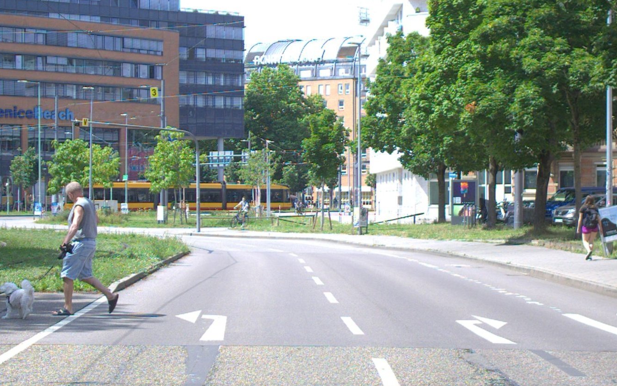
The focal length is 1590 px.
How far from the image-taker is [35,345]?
15.8 metres

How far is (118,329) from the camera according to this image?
17.9 meters

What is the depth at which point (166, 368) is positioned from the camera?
1408cm

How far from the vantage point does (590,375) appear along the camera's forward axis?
14077 millimetres

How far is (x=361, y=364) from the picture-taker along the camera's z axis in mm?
14787

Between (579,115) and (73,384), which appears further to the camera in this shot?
(579,115)

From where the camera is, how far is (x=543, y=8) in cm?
4911

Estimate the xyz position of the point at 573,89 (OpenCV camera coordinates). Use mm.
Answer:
(8143, -3149, 49005)

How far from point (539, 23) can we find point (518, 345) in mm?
32797

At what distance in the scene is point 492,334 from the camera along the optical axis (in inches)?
729

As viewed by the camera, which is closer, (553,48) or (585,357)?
(585,357)

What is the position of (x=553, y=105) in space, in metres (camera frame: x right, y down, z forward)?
(7.23, -2.58, 47.19)

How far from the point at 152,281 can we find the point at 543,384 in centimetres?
1512

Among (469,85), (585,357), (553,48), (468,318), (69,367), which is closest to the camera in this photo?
(69,367)

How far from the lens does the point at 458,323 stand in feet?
66.3

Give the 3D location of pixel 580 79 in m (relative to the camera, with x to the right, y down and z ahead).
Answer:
(8.22, -3.40, 48.30)

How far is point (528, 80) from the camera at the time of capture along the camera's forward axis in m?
49.6

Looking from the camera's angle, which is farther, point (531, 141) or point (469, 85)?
point (531, 141)

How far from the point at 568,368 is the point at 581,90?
36.0 meters

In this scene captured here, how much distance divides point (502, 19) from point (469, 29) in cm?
594

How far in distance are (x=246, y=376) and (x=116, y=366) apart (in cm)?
133

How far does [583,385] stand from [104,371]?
13.4 ft

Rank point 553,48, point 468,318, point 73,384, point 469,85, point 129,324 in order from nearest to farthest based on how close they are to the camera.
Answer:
point 73,384
point 129,324
point 468,318
point 553,48
point 469,85
